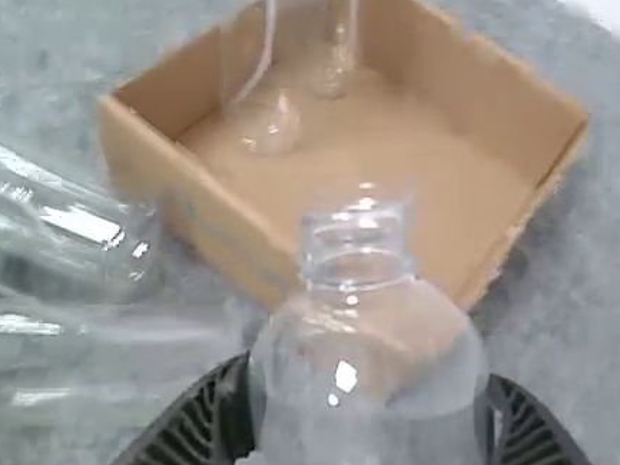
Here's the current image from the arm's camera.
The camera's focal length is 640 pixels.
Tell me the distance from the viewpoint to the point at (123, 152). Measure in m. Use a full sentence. The z-distance from the camera to the point at (123, 152) is 0.277m.
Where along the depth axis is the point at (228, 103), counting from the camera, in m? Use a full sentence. Measured from the camera, the point at (228, 103) is 0.333m away.
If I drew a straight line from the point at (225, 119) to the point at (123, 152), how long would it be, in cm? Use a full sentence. The distance from the point at (225, 119) to the point at (123, 152) is 7.4cm.
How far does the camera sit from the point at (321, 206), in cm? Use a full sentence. Seen from the camera, the point at (321, 206) lies at a depth of 32.7cm.
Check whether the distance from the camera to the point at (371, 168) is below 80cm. Yes
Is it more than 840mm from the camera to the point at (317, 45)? No
